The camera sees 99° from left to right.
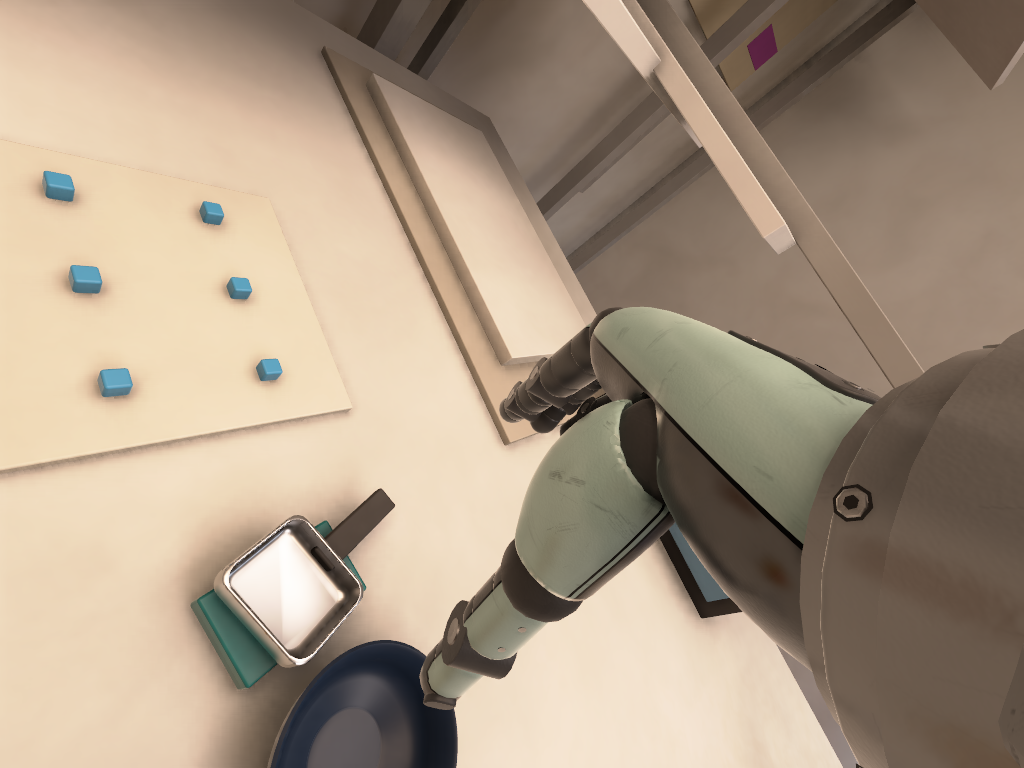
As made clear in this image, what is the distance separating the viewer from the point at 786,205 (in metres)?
0.70

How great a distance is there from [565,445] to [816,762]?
3.235 feet

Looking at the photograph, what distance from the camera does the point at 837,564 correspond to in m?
0.05

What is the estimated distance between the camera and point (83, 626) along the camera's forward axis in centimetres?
23.4

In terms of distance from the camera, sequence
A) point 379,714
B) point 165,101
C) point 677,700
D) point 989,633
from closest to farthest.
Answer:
point 989,633
point 379,714
point 165,101
point 677,700

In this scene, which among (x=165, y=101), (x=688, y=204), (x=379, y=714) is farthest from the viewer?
(x=688, y=204)

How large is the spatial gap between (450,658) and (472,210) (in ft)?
2.20

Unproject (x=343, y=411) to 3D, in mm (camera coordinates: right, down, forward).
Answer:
(-153, 25, 401)

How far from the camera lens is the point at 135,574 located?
0.843 feet

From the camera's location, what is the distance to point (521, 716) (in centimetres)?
38.7

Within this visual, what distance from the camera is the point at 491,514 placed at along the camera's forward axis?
18.58 inches

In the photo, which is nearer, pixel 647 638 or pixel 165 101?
pixel 165 101

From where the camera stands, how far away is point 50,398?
0.26 m

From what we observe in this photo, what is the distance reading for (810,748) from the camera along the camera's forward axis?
722 millimetres

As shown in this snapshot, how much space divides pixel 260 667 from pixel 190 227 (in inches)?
13.52

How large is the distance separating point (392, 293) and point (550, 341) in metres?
0.25

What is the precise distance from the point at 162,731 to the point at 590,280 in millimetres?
2549

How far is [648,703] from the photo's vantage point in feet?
1.66

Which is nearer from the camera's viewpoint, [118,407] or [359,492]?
[118,407]

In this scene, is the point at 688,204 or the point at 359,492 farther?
the point at 688,204

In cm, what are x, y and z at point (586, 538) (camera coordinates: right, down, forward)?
(1.5, 3.2, 9.1)

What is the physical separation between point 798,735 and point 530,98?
167.1cm

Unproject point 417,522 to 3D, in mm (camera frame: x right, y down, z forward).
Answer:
(-86, 127, 404)
